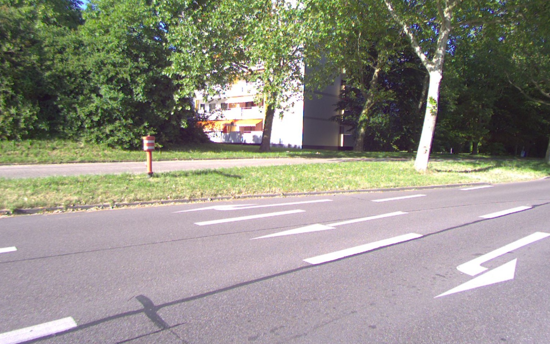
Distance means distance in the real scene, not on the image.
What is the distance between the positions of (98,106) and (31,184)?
906 centimetres

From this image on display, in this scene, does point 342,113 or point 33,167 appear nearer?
point 33,167

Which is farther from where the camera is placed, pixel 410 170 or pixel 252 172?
pixel 410 170

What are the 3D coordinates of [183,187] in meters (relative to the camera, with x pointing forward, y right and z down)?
(10.91, -2.59, 0.41)

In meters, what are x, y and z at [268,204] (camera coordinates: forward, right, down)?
(10.08, -0.18, 0.80)

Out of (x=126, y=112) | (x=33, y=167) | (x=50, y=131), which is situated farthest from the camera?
(x=126, y=112)

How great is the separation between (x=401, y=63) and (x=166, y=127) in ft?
78.7

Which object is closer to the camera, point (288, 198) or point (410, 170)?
point (288, 198)

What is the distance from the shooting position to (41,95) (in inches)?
792

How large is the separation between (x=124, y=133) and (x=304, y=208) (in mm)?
11887

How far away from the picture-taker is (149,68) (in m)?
19.8

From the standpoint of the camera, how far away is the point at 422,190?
46.2ft

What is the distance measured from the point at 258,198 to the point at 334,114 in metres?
35.4

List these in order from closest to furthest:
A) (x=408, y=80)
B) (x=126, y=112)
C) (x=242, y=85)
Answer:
1. (x=126, y=112)
2. (x=408, y=80)
3. (x=242, y=85)

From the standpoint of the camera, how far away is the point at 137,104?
18906 mm

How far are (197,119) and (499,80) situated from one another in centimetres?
3153

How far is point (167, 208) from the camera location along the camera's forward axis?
9.05m

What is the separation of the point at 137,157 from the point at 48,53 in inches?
255

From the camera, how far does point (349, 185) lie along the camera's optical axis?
1371 centimetres

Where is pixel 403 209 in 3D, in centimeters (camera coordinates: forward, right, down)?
(984, 316, 89)

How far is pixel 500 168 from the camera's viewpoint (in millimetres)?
23605

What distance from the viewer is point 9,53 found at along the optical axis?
1711 centimetres

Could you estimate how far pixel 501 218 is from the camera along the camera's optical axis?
8984 mm
